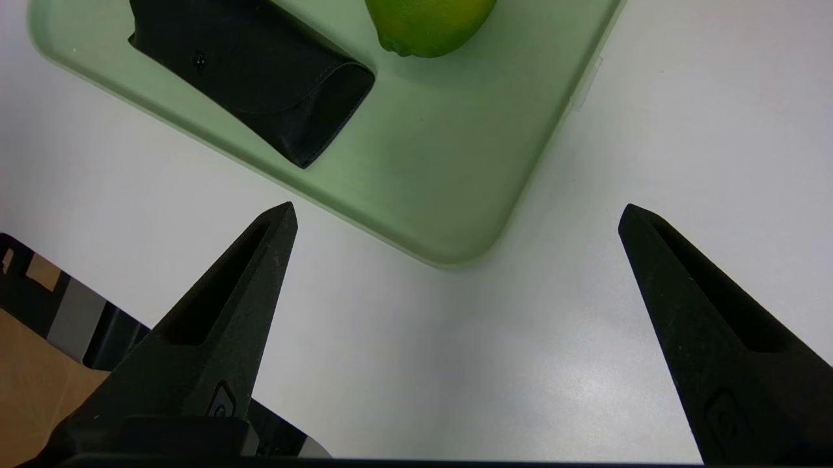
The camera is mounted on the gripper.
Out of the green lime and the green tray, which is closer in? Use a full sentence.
In the comparison between the green lime and the green tray, the closer to the camera is the green lime.
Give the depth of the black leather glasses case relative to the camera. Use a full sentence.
The distance between the lens and the black leather glasses case is 23.1 cm.
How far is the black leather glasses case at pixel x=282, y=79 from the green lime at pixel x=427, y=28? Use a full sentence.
Measured in 3D, the distance from the black leather glasses case at pixel x=282, y=79 to the green lime at pixel x=427, y=28 is 8.6 cm.
